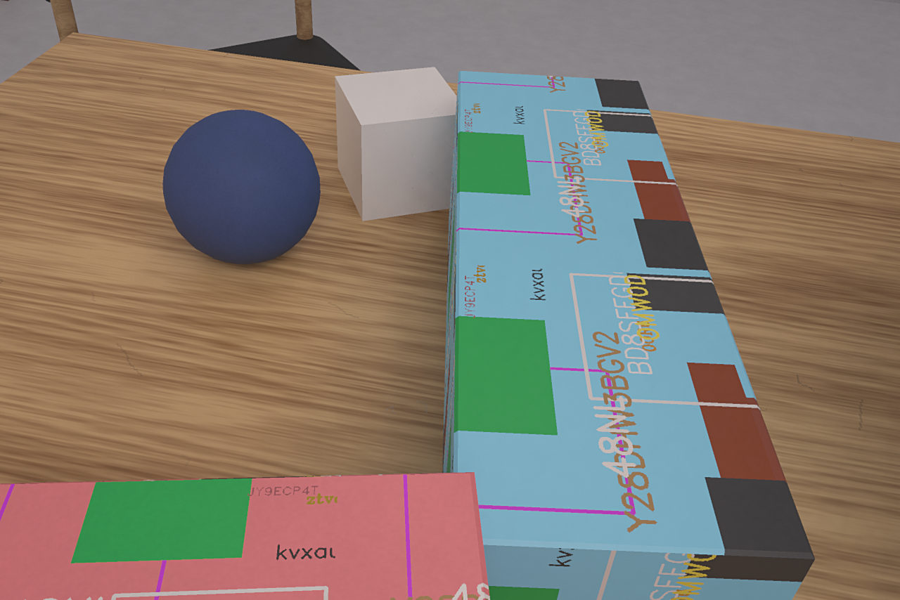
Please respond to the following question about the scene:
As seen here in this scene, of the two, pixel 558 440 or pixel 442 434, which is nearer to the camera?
pixel 558 440

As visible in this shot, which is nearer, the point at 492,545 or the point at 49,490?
the point at 49,490

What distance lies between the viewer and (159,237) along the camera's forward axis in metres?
0.34

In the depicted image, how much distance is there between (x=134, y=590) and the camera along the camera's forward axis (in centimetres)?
10.4

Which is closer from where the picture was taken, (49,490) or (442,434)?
(49,490)

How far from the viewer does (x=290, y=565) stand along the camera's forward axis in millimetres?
107

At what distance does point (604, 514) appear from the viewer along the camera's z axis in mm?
160

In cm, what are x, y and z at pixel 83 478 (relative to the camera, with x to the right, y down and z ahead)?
(-10.6, 5.1, 24.3)

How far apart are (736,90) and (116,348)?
2.48 m

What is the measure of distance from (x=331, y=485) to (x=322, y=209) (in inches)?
9.86

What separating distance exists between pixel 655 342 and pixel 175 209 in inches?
7.03

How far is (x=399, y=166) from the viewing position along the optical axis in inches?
13.39

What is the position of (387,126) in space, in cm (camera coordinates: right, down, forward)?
(-2.4, -6.7, 32.7)

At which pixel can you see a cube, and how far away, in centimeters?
[396,140], 33.2 centimeters

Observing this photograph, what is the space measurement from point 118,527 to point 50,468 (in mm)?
154

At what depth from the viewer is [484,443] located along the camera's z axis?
172 mm

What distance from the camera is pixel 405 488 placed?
11.8cm

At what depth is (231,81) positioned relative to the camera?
444 millimetres
